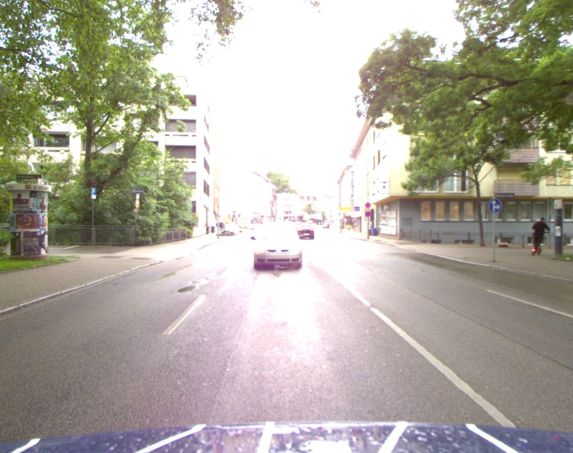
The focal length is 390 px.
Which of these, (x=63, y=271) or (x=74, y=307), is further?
(x=63, y=271)

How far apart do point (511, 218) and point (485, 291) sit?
98.9 ft

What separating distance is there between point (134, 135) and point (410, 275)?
63.5 feet

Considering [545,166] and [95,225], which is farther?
[545,166]

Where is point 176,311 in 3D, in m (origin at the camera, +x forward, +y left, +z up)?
(7.54, 2.16, -1.64)

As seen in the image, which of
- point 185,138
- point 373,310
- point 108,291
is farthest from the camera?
point 185,138

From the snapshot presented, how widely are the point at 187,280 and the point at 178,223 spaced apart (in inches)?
1132

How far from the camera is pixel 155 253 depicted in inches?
822

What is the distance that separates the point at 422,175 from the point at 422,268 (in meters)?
12.2

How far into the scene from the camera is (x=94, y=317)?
7073mm

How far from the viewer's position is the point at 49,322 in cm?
681

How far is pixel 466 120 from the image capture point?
19924 millimetres

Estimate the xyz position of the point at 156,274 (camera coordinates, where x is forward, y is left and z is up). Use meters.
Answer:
(12.95, 4.39, -1.59)

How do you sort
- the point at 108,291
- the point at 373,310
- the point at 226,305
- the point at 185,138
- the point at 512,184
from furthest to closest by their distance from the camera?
the point at 185,138 → the point at 512,184 → the point at 108,291 → the point at 226,305 → the point at 373,310

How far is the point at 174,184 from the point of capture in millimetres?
34103

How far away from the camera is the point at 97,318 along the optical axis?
23.1ft

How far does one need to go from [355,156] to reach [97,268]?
226 ft

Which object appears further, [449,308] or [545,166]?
[545,166]

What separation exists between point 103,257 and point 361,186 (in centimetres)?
5507

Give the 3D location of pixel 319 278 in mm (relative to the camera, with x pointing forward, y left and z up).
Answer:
(11513, -920, -1520)

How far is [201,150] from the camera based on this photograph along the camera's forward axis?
4651 centimetres

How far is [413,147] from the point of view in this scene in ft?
111

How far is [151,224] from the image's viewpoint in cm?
2428
